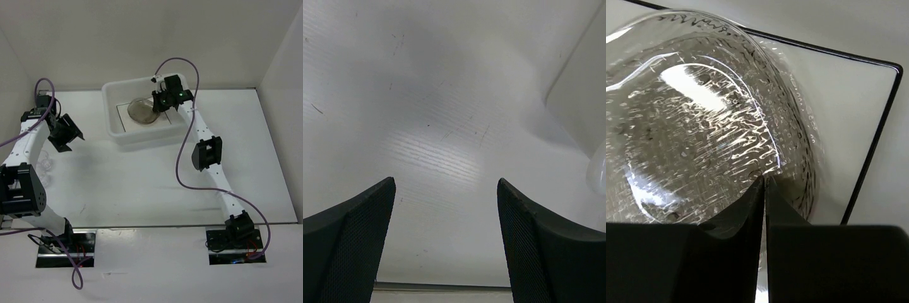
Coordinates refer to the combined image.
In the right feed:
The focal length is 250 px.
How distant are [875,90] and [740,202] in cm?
9.1

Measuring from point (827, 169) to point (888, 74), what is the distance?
0.059 metres

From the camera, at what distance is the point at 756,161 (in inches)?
5.62

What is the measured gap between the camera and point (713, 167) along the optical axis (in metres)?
0.150

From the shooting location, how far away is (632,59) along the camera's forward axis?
161 mm

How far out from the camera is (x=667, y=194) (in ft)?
0.525

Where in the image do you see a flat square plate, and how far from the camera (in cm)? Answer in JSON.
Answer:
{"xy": [845, 107], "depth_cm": 13.2}

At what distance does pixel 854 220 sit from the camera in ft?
0.456

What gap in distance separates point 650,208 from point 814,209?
4.10 inches

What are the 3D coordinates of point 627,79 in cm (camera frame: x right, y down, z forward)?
(-8.3, -4.6, 16.3)

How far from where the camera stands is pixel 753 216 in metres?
0.089

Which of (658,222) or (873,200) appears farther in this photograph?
(658,222)

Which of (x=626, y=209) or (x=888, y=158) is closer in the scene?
(x=888, y=158)

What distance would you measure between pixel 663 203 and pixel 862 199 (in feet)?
0.397

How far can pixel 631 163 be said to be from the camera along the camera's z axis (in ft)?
0.544

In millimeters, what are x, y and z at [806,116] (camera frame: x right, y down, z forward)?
(28, -20, 138)

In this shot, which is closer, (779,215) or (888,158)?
(779,215)

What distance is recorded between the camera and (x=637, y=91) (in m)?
0.162

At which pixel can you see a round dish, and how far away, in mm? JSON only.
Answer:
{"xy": [693, 126], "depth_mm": 152}
